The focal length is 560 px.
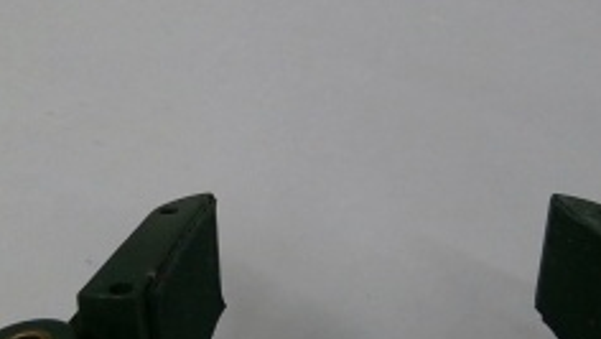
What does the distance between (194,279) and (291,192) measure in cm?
7.2

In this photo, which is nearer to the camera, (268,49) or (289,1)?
(268,49)

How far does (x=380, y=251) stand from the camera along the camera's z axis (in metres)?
0.140

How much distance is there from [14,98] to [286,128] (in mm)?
87

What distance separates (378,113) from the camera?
17.9 cm

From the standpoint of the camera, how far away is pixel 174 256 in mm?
77

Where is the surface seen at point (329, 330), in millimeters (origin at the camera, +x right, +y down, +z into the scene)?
(7, 37, 124)

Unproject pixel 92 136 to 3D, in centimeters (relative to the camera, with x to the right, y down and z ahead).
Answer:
(-6.2, -1.0, 17.0)

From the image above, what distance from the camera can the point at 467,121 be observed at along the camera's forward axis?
177 mm

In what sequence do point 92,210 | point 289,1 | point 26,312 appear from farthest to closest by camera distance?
1. point 289,1
2. point 92,210
3. point 26,312

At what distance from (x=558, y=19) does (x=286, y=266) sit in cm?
16.3

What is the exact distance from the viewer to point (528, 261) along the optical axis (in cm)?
13.8

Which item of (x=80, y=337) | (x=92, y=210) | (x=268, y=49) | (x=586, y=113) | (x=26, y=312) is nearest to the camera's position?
(x=80, y=337)

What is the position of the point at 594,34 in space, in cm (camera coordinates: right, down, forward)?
(11.6, -5.3, 21.6)

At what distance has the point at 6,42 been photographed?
8.05 inches

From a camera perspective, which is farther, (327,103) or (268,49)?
(268,49)

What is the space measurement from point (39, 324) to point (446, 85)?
15.4 cm

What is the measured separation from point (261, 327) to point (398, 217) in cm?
4.8

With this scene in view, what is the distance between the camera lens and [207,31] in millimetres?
211

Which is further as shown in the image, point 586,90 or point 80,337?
point 586,90

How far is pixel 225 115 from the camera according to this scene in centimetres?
17.7

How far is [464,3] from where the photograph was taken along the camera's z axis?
0.230 m
